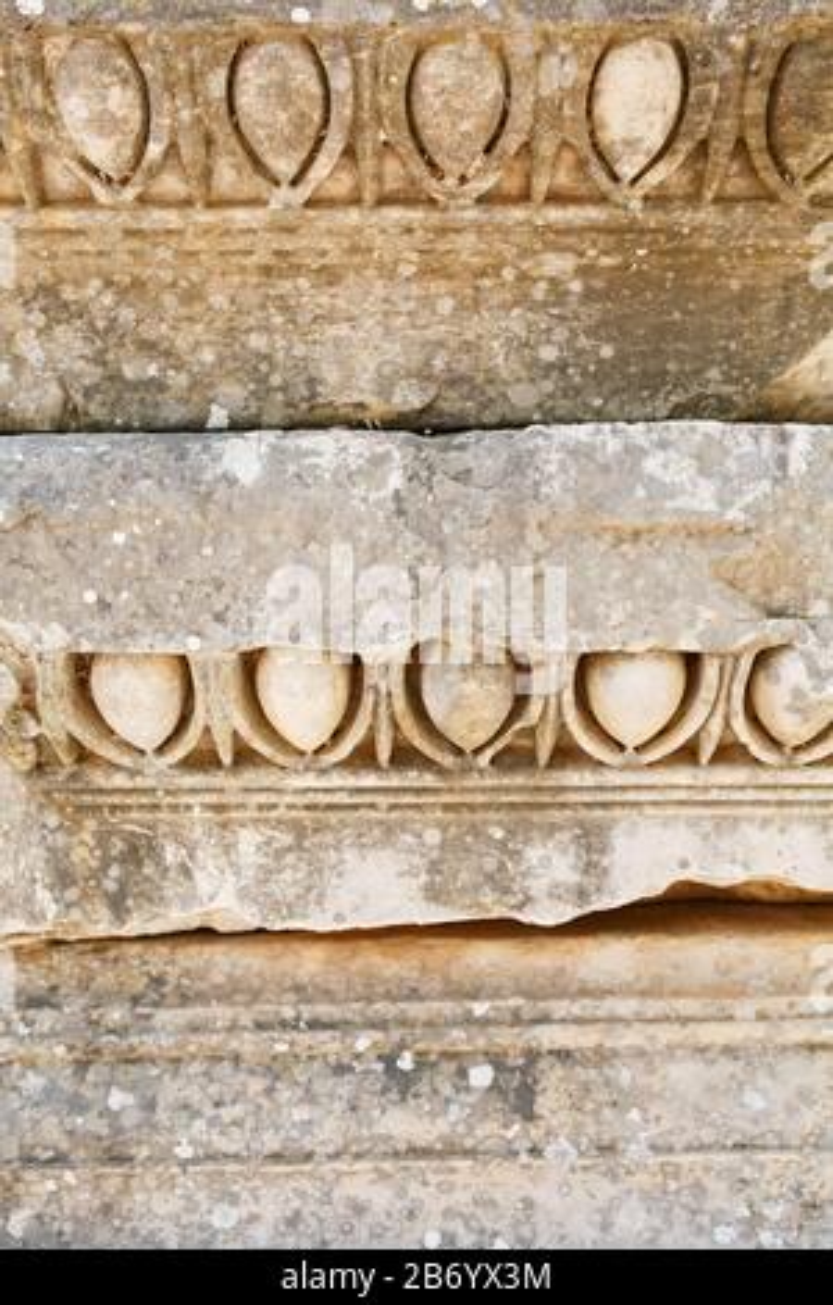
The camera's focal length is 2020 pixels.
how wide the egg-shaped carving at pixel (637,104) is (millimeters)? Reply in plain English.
Width-wise, the egg-shaped carving at pixel (637,104) comes in at 56mm.

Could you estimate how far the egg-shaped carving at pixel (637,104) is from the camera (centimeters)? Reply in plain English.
In camera coordinates, the egg-shaped carving at pixel (637,104) has a depth of 132.6cm.

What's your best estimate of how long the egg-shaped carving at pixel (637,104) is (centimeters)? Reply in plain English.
The span of the egg-shaped carving at pixel (637,104) along its longest direction is 9.5cm.

